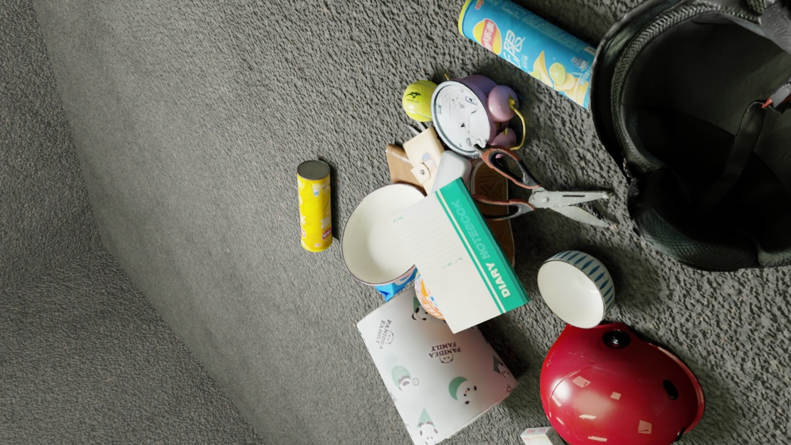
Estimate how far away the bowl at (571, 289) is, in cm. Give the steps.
Edge pixels: (538, 288), (614, 288)
Real span ≈ 11.2 cm
Apparent span = 614 - 538 = 76 px
Focal length ≈ 650 px
Depth = focal length × real span / apparent span = 650 × 11.2 / 76 = 95.8 cm
